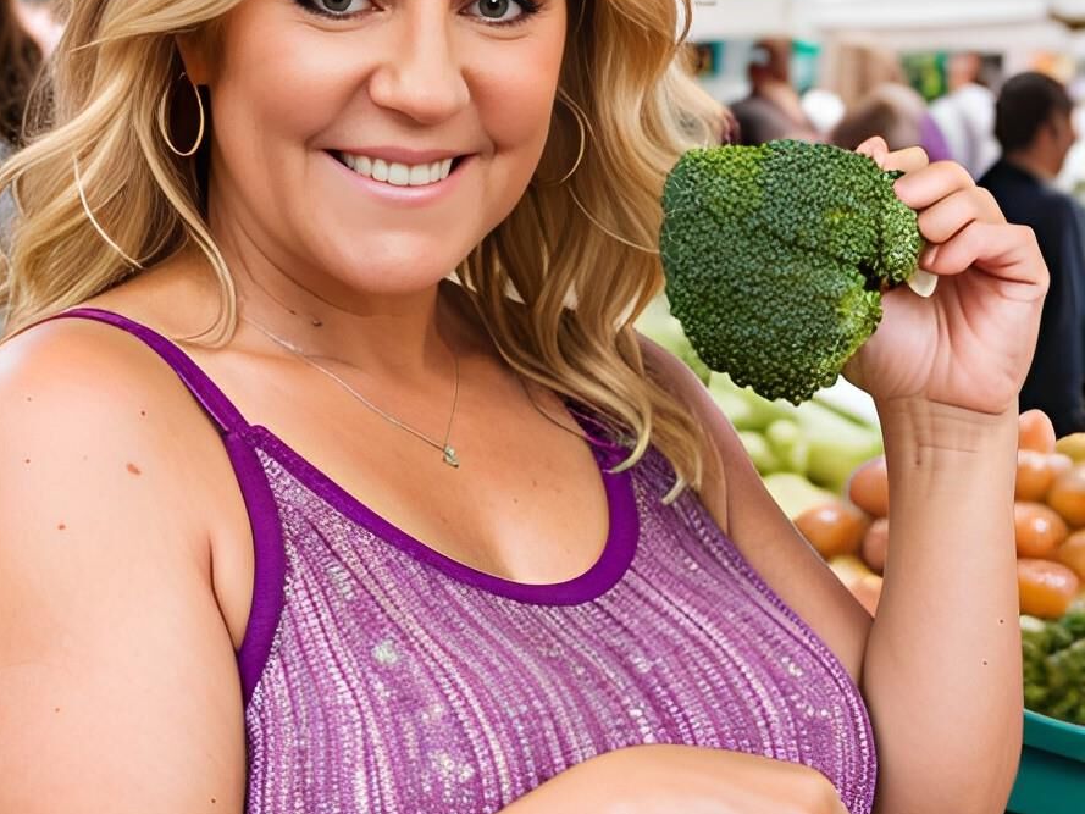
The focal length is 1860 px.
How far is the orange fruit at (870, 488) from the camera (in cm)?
344.5
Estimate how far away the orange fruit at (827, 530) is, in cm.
346.3
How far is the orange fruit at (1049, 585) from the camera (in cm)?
312.1
